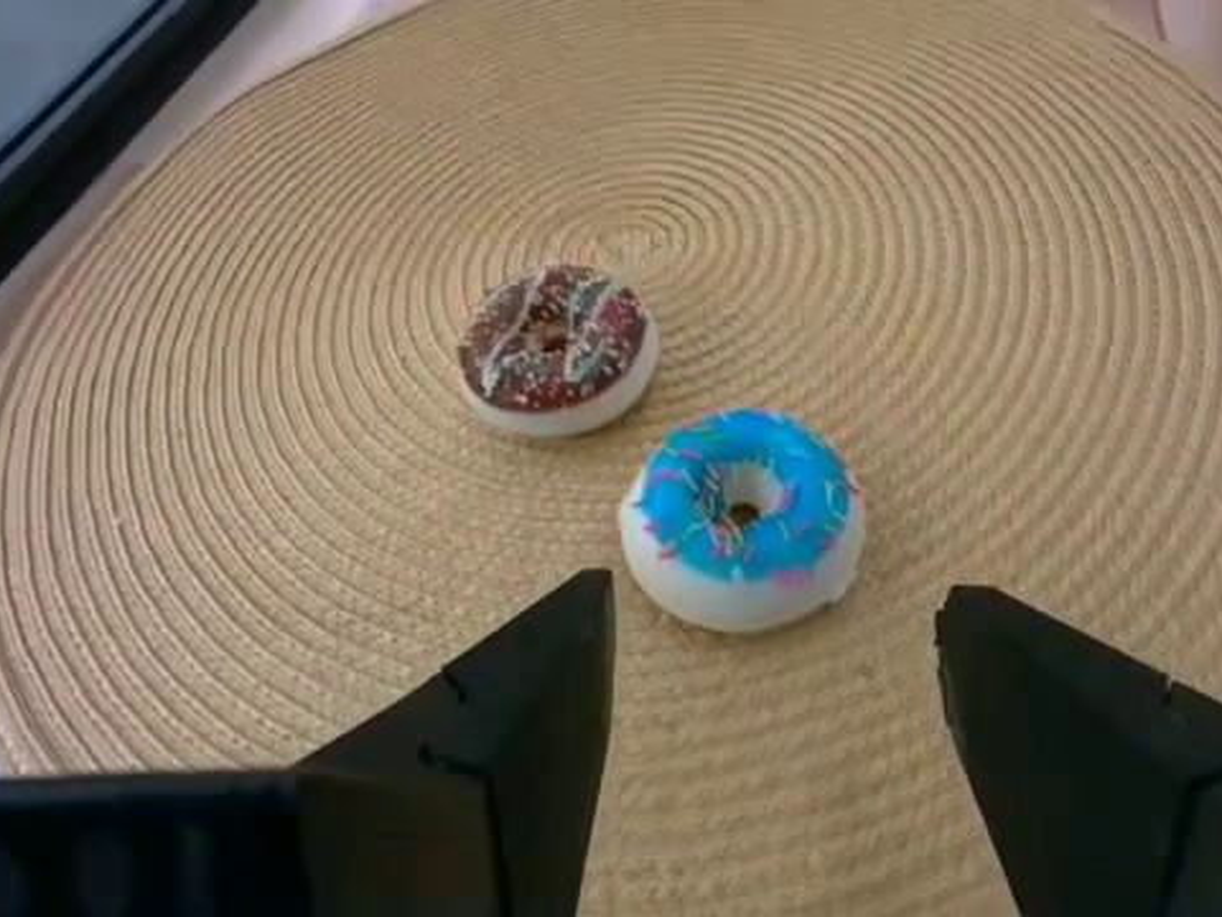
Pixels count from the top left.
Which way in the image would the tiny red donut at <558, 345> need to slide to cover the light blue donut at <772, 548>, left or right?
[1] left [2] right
2
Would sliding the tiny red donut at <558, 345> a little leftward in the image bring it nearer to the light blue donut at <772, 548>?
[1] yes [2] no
2
